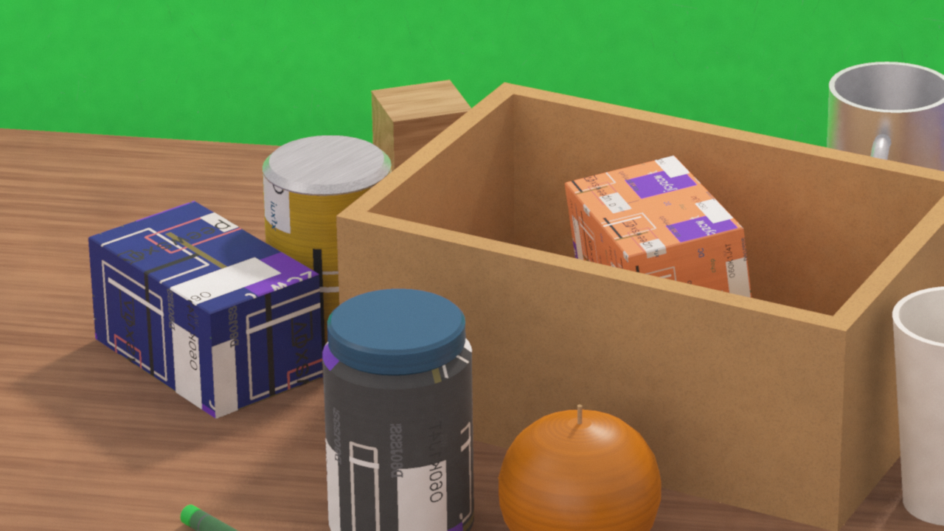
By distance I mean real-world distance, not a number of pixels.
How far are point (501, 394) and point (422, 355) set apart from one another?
152mm

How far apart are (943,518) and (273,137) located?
2.734ft

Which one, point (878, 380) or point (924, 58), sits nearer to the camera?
point (878, 380)

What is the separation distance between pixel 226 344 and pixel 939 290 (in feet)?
1.300

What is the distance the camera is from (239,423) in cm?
191.5

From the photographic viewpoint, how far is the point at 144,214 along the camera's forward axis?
215.2 centimetres

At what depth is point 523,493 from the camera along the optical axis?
1.741 meters

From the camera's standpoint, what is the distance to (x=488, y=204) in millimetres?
2019

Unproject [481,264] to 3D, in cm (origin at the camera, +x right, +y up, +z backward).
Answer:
(0.5, 0.1, -184.2)

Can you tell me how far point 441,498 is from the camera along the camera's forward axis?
5.799 feet

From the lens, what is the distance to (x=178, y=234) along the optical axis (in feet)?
6.479

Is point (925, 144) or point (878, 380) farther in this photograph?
point (925, 144)

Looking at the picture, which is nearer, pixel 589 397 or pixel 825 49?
pixel 589 397

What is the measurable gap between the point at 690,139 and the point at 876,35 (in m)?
0.450

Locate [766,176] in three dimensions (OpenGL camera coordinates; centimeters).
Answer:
(16.8, 5.1, -195.8)

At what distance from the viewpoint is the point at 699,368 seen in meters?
1.802

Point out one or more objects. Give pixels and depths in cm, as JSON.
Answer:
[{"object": "jar", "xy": [398, 414], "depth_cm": 173.7}]

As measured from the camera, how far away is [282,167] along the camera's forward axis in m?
1.955
